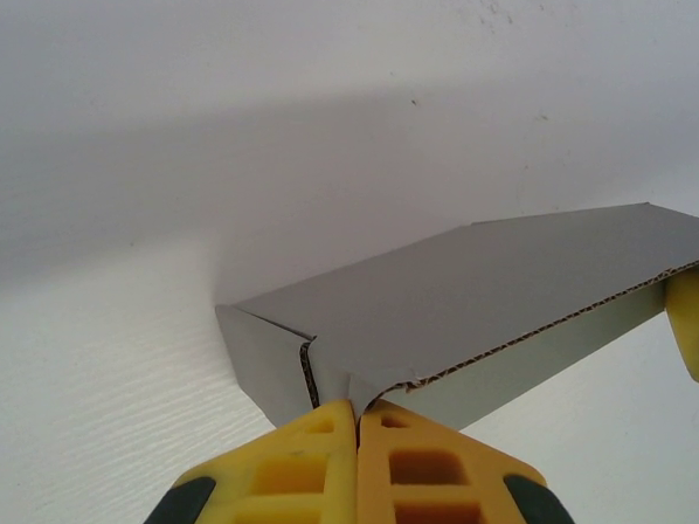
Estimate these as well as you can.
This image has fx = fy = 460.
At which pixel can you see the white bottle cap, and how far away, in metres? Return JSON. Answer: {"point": null, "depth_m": null}
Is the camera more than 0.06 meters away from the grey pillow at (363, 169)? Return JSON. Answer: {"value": null}
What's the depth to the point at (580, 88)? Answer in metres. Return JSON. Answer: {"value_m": 0.325}
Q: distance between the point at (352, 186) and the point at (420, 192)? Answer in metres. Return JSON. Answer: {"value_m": 0.042}
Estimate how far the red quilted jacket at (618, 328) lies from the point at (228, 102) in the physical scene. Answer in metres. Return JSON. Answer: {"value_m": null}
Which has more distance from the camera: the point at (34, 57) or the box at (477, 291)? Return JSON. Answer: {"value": "point at (34, 57)"}
